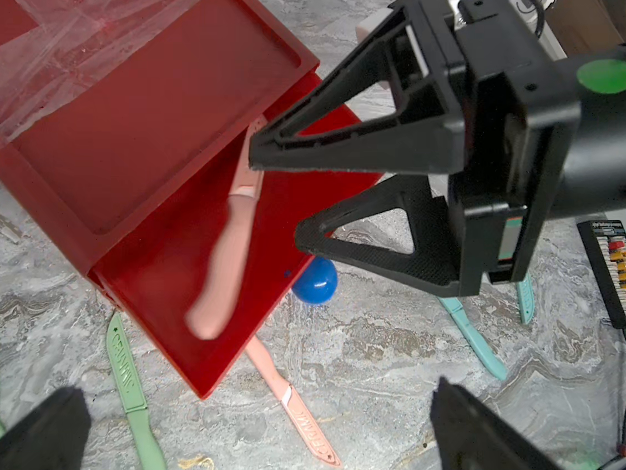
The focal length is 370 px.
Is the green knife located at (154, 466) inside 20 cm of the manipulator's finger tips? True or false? False.
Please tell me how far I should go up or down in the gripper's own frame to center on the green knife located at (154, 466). Down 25.8 cm.
